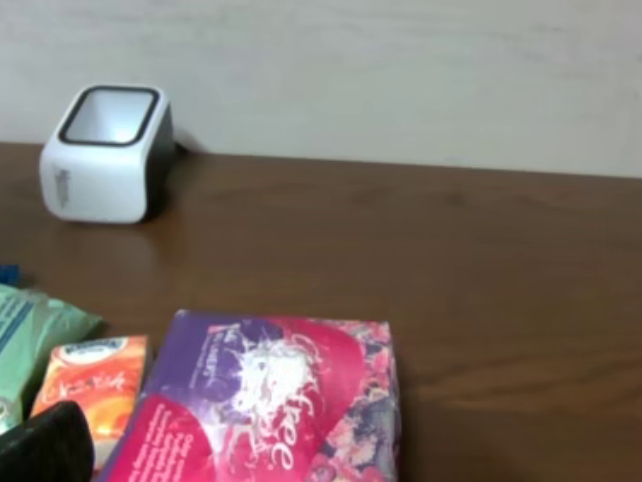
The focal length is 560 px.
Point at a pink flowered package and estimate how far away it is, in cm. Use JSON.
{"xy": [250, 467], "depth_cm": 21.2}
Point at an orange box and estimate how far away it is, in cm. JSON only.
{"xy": [94, 366], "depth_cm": 28.9}
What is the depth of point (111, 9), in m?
0.519
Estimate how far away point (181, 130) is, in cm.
58.2
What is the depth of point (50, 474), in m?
0.081
